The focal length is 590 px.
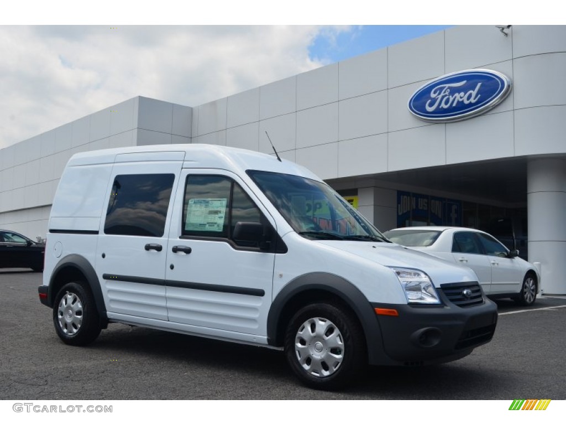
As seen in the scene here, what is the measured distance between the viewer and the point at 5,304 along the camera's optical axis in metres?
10.6

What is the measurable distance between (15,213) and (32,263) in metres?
20.5

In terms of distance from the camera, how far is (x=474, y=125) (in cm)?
1633

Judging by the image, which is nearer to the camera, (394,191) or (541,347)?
(541,347)

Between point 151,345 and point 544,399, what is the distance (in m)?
4.19

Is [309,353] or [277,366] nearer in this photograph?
[309,353]

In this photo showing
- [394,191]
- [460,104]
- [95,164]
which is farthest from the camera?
[394,191]

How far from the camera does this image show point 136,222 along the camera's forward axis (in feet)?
20.6

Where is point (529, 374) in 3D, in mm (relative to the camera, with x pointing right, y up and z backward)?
(2296, -1508, -5535)

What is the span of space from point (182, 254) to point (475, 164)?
13145 mm

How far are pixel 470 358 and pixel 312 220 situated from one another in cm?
243

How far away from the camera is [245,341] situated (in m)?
5.30

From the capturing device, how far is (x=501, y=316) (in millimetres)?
10242

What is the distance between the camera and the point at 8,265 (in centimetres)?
1898

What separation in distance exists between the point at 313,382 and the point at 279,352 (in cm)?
182

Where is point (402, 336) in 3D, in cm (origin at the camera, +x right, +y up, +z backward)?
(90, -94, -451)

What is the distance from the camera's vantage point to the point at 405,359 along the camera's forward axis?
179 inches

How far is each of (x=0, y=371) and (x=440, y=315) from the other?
388cm

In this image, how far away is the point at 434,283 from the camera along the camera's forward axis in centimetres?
471

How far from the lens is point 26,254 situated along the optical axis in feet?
63.8

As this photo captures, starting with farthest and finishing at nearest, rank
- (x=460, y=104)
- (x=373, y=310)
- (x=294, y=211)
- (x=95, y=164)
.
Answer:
(x=460, y=104) → (x=95, y=164) → (x=294, y=211) → (x=373, y=310)

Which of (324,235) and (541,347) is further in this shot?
(541,347)

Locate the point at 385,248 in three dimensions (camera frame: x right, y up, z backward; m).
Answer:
(0.91, -0.32, -5.28)
